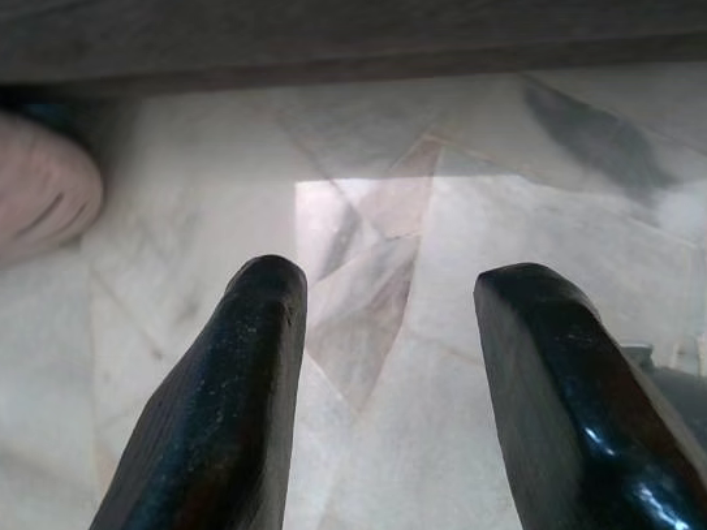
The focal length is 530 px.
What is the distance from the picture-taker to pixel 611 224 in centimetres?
63.0

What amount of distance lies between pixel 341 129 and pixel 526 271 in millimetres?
616

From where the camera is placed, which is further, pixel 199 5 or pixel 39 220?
pixel 39 220

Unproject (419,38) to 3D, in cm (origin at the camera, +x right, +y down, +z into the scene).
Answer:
(4.8, -16.3, 37.4)

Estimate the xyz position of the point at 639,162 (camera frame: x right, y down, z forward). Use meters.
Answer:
(0.346, -0.124, 0.628)

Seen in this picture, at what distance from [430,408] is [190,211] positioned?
0.41 m

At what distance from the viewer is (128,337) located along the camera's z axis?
704 mm

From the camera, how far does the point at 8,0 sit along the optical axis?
32.8cm

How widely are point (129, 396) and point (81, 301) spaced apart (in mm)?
145

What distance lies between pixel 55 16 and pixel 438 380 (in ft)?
1.74

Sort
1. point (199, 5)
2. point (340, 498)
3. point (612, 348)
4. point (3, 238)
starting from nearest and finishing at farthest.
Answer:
point (612, 348), point (199, 5), point (3, 238), point (340, 498)

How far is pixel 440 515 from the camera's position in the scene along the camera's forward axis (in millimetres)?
645

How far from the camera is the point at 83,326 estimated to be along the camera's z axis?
713 millimetres

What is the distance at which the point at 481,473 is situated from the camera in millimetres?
641

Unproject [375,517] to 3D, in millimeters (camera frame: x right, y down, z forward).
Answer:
(28, 311, 655)

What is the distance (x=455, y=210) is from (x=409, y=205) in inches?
2.24

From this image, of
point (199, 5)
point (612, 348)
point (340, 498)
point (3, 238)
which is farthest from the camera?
point (340, 498)

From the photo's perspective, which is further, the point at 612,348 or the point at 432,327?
the point at 432,327

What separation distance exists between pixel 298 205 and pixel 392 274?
151mm

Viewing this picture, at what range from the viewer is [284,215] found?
0.69 meters

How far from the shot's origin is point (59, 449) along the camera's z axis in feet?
2.36

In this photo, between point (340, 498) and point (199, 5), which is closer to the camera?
point (199, 5)

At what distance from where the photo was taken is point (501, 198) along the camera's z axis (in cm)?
64.8
